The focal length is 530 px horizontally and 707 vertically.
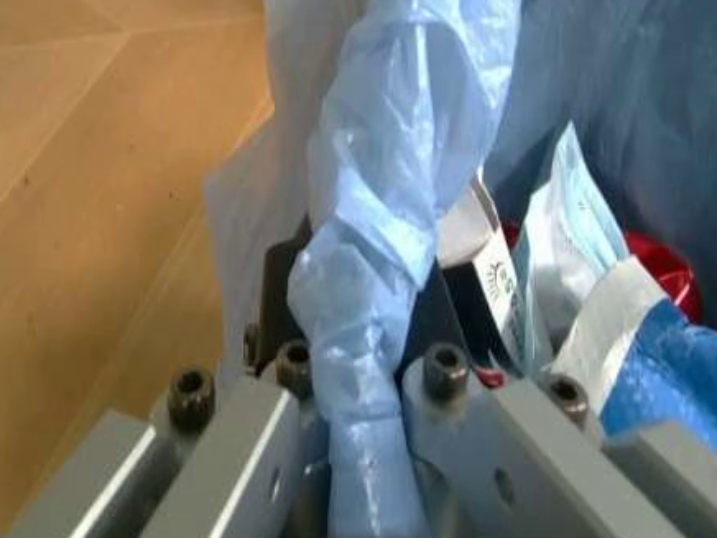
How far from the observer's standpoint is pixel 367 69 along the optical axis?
10.7 cm

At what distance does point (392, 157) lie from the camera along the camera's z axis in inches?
4.13

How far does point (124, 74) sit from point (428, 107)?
43.5 centimetres

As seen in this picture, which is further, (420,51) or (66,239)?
(66,239)

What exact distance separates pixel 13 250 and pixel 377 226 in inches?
15.36

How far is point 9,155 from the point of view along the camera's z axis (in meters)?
0.406

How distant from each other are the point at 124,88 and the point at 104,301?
15.7 centimetres

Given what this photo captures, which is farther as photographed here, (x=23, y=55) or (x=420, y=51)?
(x=23, y=55)

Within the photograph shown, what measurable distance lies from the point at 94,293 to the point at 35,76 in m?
0.170

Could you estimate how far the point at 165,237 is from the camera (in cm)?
42.3

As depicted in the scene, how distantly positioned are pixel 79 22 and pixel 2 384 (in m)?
0.262

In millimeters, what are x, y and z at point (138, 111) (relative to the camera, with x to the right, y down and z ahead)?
(-197, -106, 453)

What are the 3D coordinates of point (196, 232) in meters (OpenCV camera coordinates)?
(-0.136, -0.022, 0.432)

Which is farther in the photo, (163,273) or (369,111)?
(163,273)

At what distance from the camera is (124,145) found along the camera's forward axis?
438 millimetres

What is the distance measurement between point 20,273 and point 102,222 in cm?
6.7

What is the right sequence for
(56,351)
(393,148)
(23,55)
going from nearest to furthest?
(393,148) < (56,351) < (23,55)

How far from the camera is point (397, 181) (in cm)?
10.5

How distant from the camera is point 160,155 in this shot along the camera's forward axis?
44.4cm

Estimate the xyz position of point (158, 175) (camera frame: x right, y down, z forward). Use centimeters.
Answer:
(-17.2, -6.0, 43.9)

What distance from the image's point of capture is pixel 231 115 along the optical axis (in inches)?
18.80

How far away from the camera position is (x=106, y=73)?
45.6 centimetres

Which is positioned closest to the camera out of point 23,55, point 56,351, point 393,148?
point 393,148
